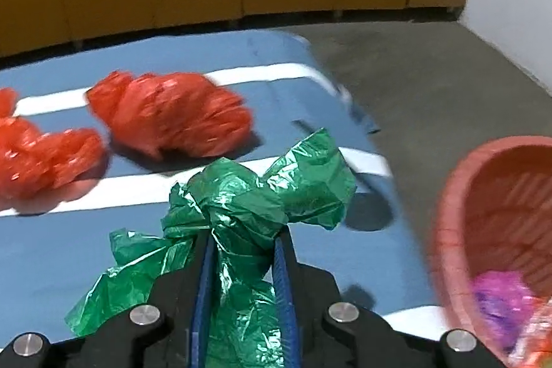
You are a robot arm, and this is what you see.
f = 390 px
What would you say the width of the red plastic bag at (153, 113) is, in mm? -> The breadth of the red plastic bag at (153, 113) is about 52 mm.
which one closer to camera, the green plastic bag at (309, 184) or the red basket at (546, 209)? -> Comparing how far the green plastic bag at (309, 184) and the red basket at (546, 209) are from the camera, the nearer is the green plastic bag.
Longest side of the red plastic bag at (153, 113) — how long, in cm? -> The object referred to as the red plastic bag at (153, 113) is roughly 11 cm long.
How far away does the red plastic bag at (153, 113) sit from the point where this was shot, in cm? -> The z-distance from the camera to the red plastic bag at (153, 113) is 24 cm.
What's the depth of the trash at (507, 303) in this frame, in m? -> The camera sees the trash at (507, 303) at a depth of 0.22 m.
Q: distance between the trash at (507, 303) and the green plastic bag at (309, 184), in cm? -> The 3D distance between the trash at (507, 303) and the green plastic bag at (309, 184) comes to 23 cm.
